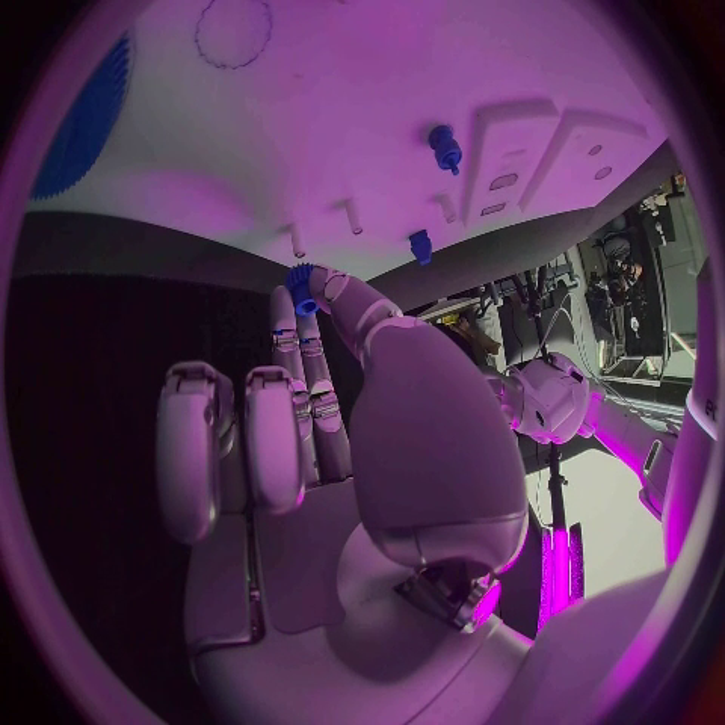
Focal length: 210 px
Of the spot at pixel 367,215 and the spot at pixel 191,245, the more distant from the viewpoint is the spot at pixel 367,215.
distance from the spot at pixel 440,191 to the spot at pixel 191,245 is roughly 18 cm
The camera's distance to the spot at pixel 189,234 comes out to 9 cm.
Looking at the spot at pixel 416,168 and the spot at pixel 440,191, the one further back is the spot at pixel 440,191.
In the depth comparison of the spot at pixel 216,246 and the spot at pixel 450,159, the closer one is the spot at pixel 450,159.
